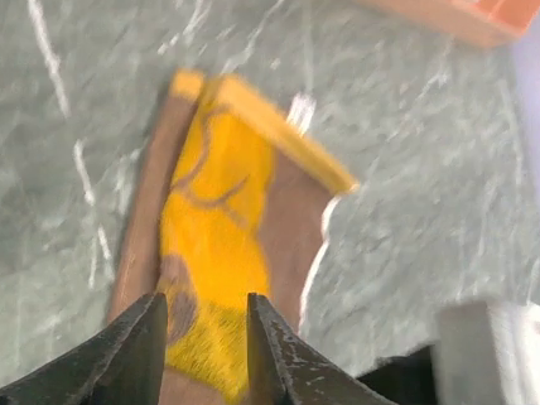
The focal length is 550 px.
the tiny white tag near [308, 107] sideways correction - 61mm to the right.
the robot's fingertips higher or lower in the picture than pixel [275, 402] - Higher.
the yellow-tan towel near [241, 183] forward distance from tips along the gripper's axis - 134mm.
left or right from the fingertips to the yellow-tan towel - Right.
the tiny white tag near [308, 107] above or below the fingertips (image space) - Above.
